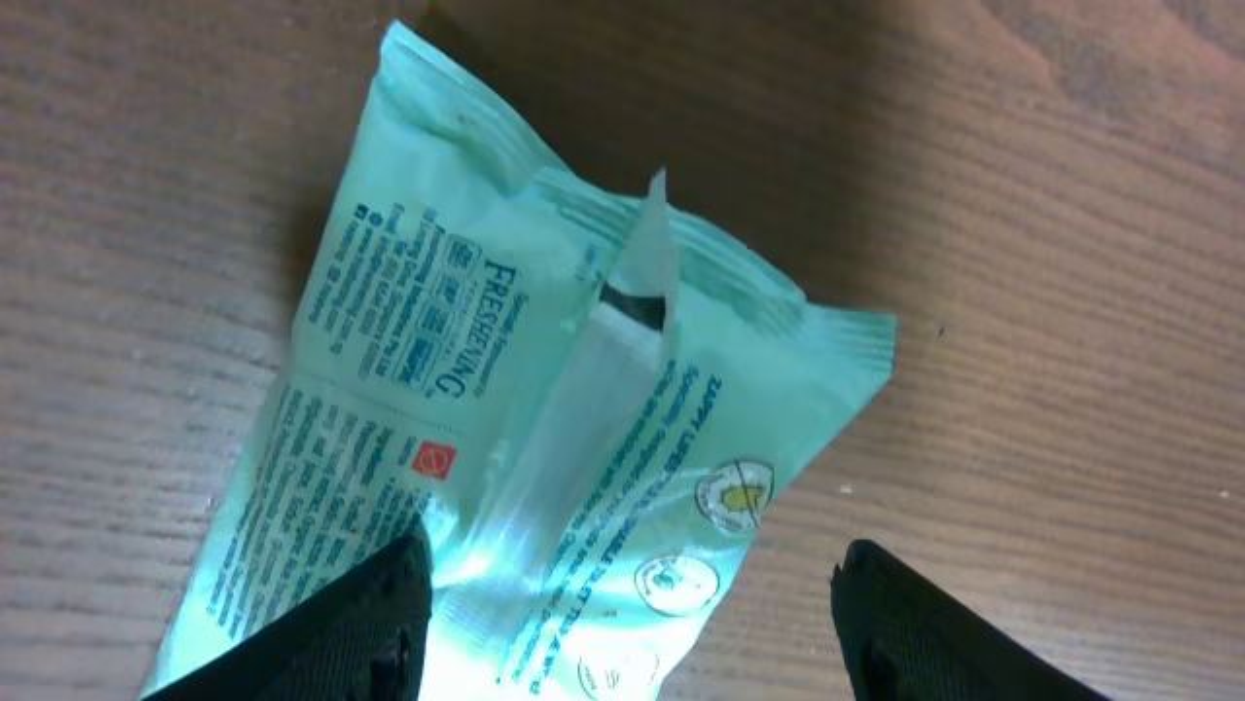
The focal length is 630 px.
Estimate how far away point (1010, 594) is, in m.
0.142
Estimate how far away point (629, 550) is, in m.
0.090
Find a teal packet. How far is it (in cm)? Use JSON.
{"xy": [569, 382], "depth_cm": 8.4}
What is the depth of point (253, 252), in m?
0.094
